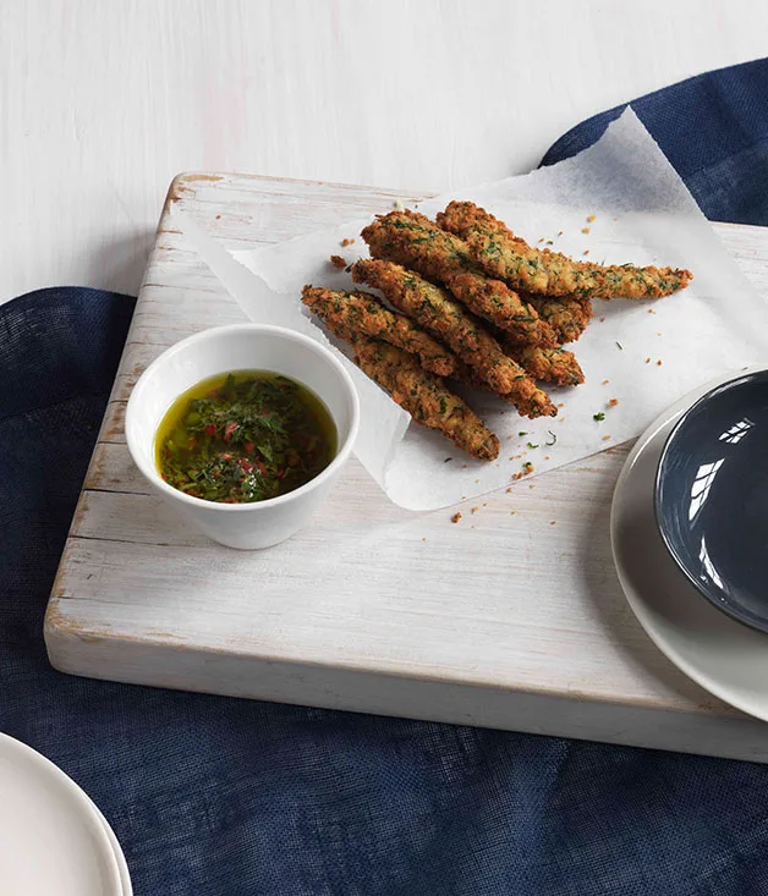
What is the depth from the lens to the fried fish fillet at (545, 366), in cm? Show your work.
Opposite edges: (508, 355), (575, 356)
Actual size across the view ≈ 12.4 cm
Size in the image = √((575 − 508)² + (356 − 355)²) = 67 px
Focal length ≈ 1120 px
Depth = focal length × actual size / size in the image = 1120 × 12.4 / 67 = 207.3 cm
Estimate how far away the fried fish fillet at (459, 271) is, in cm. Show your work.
Opposite edges: (364, 228), (557, 342)
Actual size across the view ≈ 41.9 cm
Size in the image = √((557 − 364)² + (342 − 228)²) = 224 px
Depth = focal length × actual size / size in the image = 1120 × 41.9 / 224 = 209.5 cm
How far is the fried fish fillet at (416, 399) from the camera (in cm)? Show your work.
Opposite edges: (363, 338), (489, 460)
Actual size across the view ≈ 32.1 cm
Size in the image = √((489 − 363)² + (460 − 338)²) = 175 px
Depth = focal length × actual size / size in the image = 1120 × 32.1 / 175 = 205.4 cm
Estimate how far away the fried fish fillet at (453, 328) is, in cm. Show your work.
Opposite edges: (362, 260), (554, 415)
Actual size across the view ≈ 45.3 cm
Size in the image = √((554 − 362)² + (415 − 260)²) = 247 px
Depth = focal length × actual size / size in the image = 1120 × 45.3 / 247 = 205.4 cm
